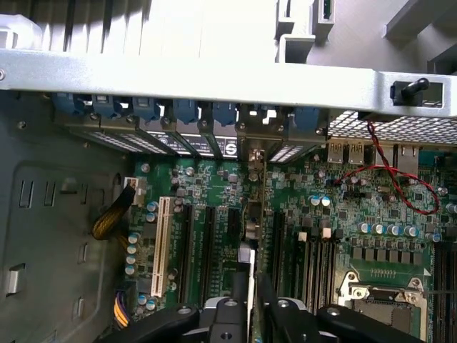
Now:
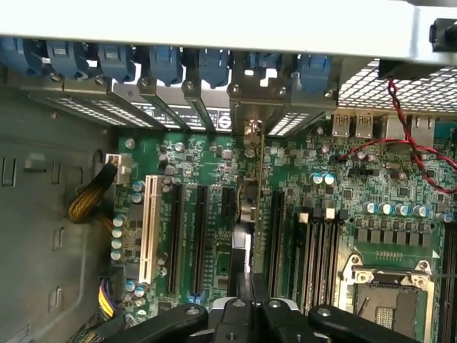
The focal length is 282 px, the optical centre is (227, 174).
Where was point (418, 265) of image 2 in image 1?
[410, 282]
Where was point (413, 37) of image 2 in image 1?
[378, 94]
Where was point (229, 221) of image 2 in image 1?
[234, 239]
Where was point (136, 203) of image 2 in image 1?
[149, 222]
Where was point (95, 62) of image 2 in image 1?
[127, 104]
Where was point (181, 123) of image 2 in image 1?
[192, 150]
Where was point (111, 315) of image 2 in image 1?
[125, 325]
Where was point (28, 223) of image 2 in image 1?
[61, 238]
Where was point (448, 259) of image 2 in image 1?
[438, 276]
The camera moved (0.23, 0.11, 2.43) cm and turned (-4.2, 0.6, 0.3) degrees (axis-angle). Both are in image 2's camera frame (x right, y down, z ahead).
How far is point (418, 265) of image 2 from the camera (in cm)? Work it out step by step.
Match in image 1: (410, 282)
Lens distortion: small
Without the rotation = (410, 282) rotated by (4.2, -0.6, -0.3) degrees = (402, 257)
Parallax in x = 402 − 418 = -16 px
Pixels from centre = 402 − 227 = 175 px
Depth = (focal length × move right − pixels from centre × move ahead) / parallax = (282 × 0.23 − 175 × 2.43) / (-16) = (64.86 − 425.25) / (-16) = -360.39 / (-16) = 22.5 cm
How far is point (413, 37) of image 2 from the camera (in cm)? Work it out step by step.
Match in image 1: (378, 94)
Lens distortion: small
Without the rotation = (378, 94) rotated by (4.2, -0.6, -0.3) degrees = (377, 71)
Parallax in x = 377 − 413 = -36 px
Pixels from centre = 377 − 227 = 150 px
Depth = (focal length × move right − pixels from centre × move ahead) / parallax = (282 × 0.23 − 150 × 2.43) / (-36) = (64.86 − 364.5) / (-36) = -299.64 / (-36) = 8.3 cm
